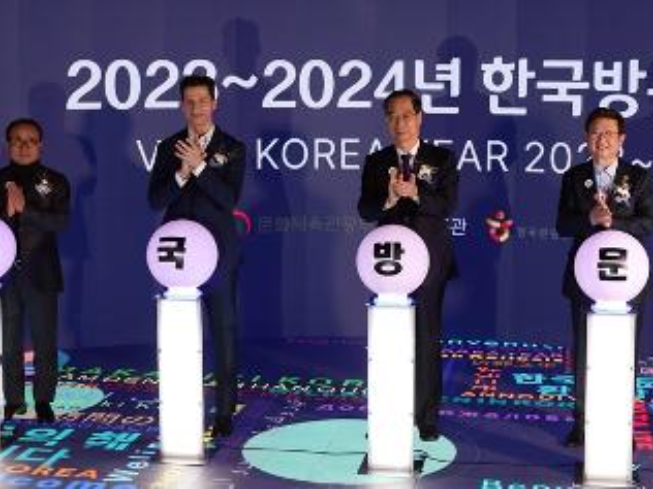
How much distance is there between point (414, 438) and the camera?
20.2 feet

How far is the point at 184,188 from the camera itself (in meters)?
6.33

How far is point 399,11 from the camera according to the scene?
27.5ft

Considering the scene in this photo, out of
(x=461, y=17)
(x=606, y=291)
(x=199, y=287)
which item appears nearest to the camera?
(x=606, y=291)

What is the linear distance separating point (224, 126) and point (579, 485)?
12.0 ft

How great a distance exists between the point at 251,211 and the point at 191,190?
234cm

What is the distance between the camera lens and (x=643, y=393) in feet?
23.8

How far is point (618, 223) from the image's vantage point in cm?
590

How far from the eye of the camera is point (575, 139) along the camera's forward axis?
26.8 feet

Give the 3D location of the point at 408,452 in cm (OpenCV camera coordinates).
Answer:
(30, 78, 570)

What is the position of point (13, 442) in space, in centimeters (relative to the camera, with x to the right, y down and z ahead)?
(-127, 80, 628)

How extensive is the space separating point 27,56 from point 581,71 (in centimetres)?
297

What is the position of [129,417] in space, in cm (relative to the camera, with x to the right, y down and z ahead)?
(-86, 76, 675)

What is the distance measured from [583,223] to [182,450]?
5.88 feet

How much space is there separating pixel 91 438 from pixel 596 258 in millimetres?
2290

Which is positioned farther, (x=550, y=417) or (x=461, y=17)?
(x=461, y=17)

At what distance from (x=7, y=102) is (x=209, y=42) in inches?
44.7

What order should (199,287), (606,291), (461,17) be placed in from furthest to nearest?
(461,17)
(199,287)
(606,291)

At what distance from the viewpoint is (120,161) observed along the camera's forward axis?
8.53 meters

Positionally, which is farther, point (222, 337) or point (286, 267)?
point (286, 267)

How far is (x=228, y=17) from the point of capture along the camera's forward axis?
8.45 meters

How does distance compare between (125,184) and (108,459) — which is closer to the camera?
(108,459)

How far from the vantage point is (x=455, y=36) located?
8321mm
